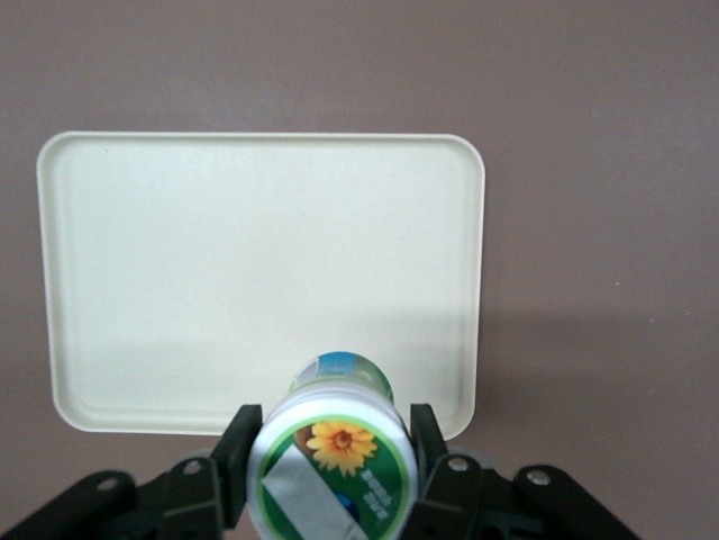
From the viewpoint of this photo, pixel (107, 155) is 37.7 centimeters away.
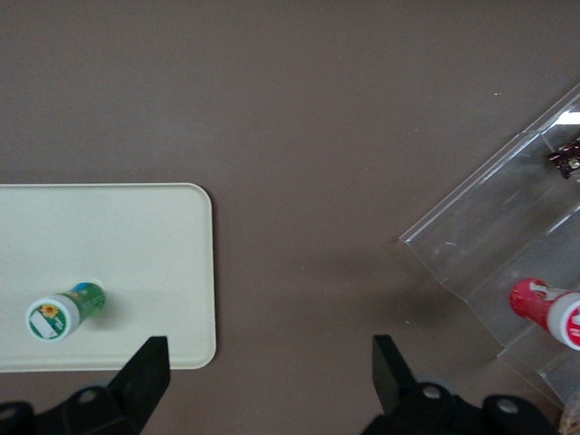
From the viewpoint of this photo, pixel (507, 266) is 50.6 centimeters away.
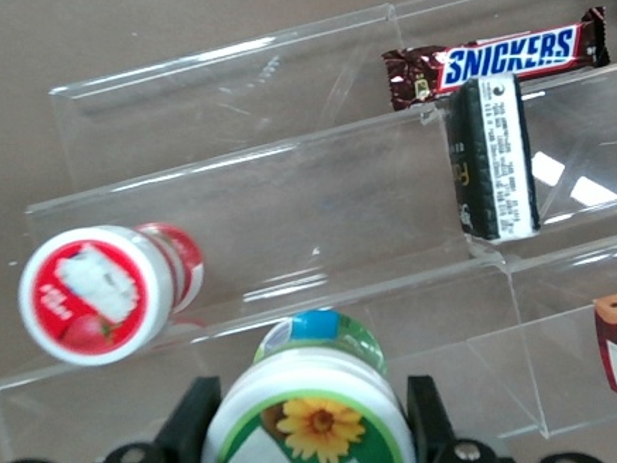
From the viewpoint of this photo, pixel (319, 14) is 37.6 centimeters away.
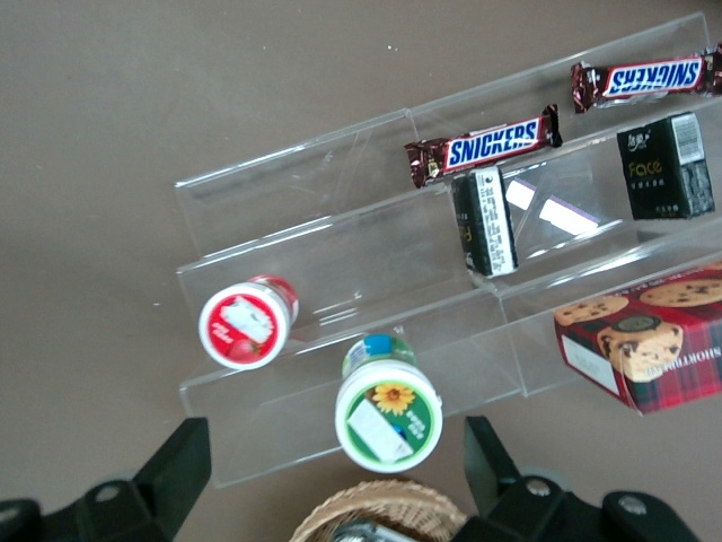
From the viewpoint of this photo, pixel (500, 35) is 42.6 centimeters away.
